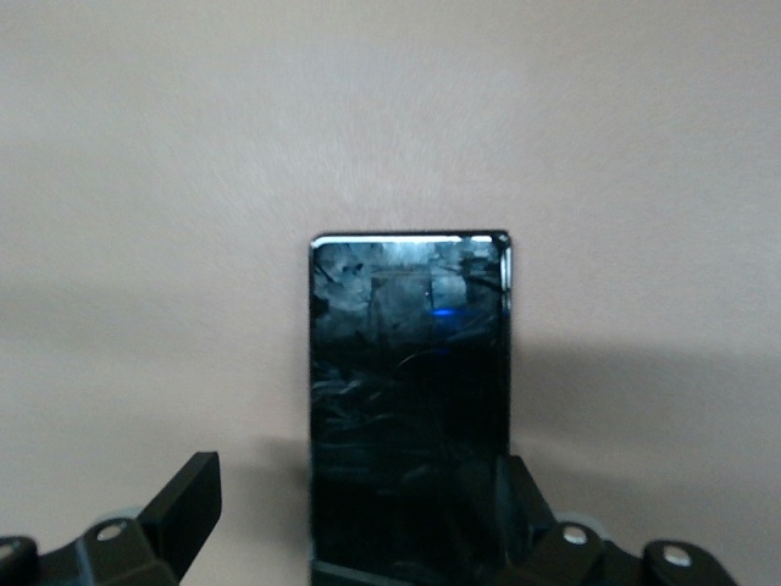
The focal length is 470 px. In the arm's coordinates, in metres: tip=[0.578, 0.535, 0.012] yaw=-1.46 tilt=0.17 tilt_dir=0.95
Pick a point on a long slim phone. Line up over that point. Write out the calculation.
Long slim phone: at (409, 404)
Where the gripper would land: (366, 459)
Gap right in the picture ~ 0.015 m
Gap up in the picture ~ 0.020 m
Picture right, in the arm's axes = (cos(yaw), sin(yaw)) = (cos(-1.46), sin(-1.46)) = (0.111, -0.994)
Picture up, in the arm's axes = (-sin(yaw), cos(yaw)) = (0.994, 0.111)
Move = gap right * picture right + gap up * picture up = 0.015 * (0.111, -0.994) + 0.020 * (0.994, 0.111) = (0.022, -0.013) m
Target = tip + move = (0.578, 0.535) + (0.022, -0.013) = (0.600, 0.522) m
Length of the move = sqrt(0.022**2 + (-0.013)**2) = 0.026 m
Lined up to begin with (within 0.02 m)? 0.026 >= 0.02, so no
